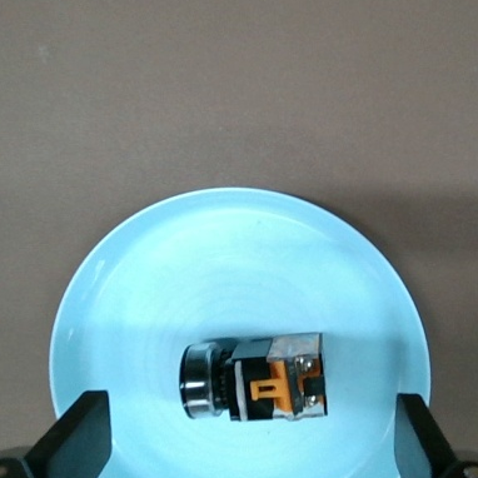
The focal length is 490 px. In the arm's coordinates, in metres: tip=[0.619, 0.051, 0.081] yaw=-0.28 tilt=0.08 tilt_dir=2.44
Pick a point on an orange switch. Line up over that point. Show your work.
Orange switch: pixel (255, 386)
Where the gripper would land: (268, 368)
Error right in the image ~ -0.006 m
Error up in the image ~ -0.008 m
Image right, in the arm's axes = (cos(yaw), sin(yaw)) = (cos(-0.28), sin(-0.28)) = (0.961, -0.276)
Image up, in the arm's axes = (-sin(yaw), cos(yaw)) = (0.276, 0.961)
Move = error right * image right + error up * image up = -0.006 * (0.961, -0.276) + (-0.008) * (0.276, 0.961) = (-0.008, -0.006) m
New position = tip + move = (0.619, 0.051) + (-0.008, -0.006) = (0.611, 0.045) m
Length of the move = sqrt((-0.008)**2 + (-0.006)**2) = 0.010 m
Lined up before moving (within 0.02 m)? 0.010 < 0.02, so yes
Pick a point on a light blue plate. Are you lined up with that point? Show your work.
Light blue plate: pixel (243, 257)
Where the gripper would land: (268, 368)
Error right in the image ~ -0.015 m
Error up in the image ~ 0.048 m
Image right, in the arm's axes = (cos(yaw), sin(yaw)) = (cos(-0.28), sin(-0.28)) = (0.961, -0.276)
Image up, in the arm's axes = (-sin(yaw), cos(yaw)) = (0.276, 0.961)
Move = error right * image right + error up * image up = -0.015 * (0.961, -0.276) + 0.048 * (0.276, 0.961) = (-0.001, 0.050) m
New position = tip + move = (0.619, 0.051) + (-0.001, 0.050) = (0.618, 0.101) m
Length of the move = sqrt((-0.001)**2 + 0.050**2) = 0.050 m
Lined up (within 0.02 m)? 0.050 >= 0.02, so no
